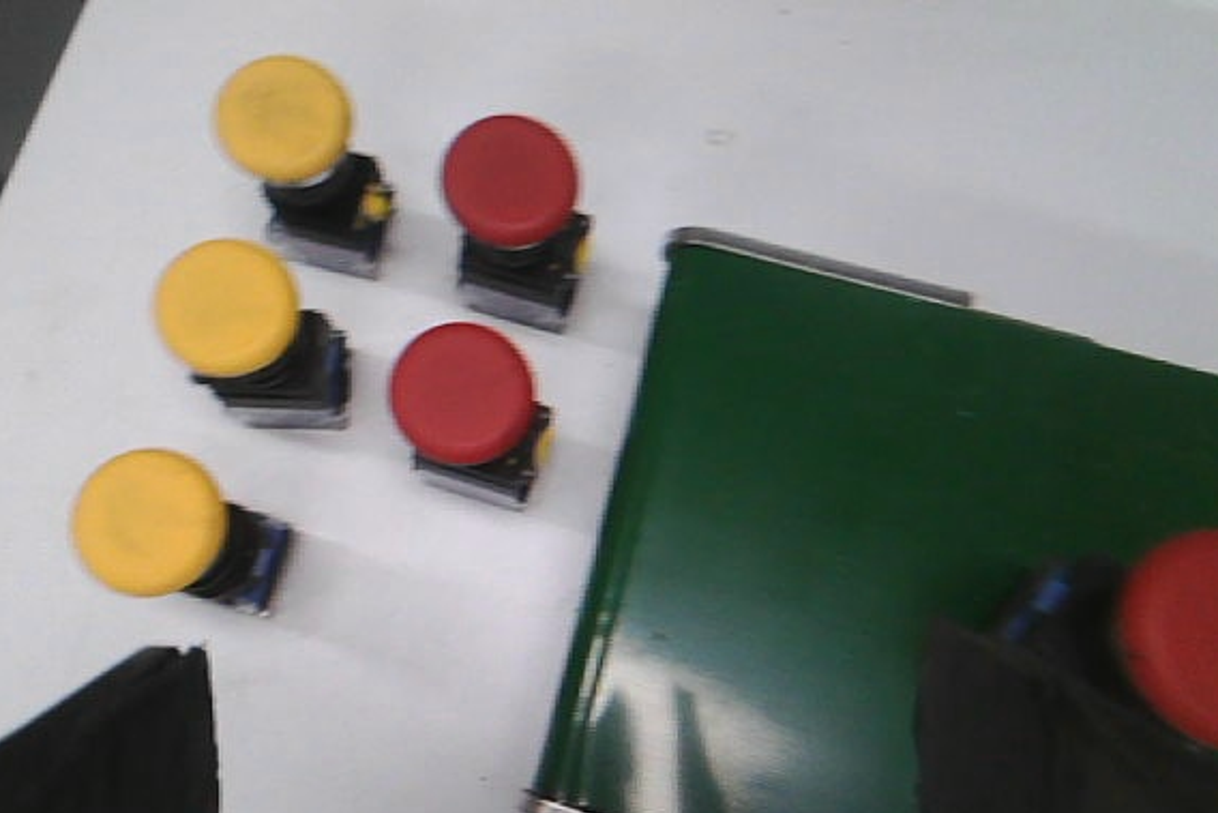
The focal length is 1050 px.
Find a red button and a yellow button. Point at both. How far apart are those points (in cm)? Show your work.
Red button: at (511, 181), depth ≈ 28.2 cm
Yellow button: at (149, 524), depth ≈ 26.2 cm
Offset across the image ≈ 12.7 cm
Depth offset = 28.2 - 26.2 = 2.0 cm
Distance = √(offset across the image² + depth offset²) = √(12.7² + 2.0²) = 12.9 cm
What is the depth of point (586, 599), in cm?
26.6
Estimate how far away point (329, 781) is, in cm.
31.9
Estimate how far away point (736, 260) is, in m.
0.281
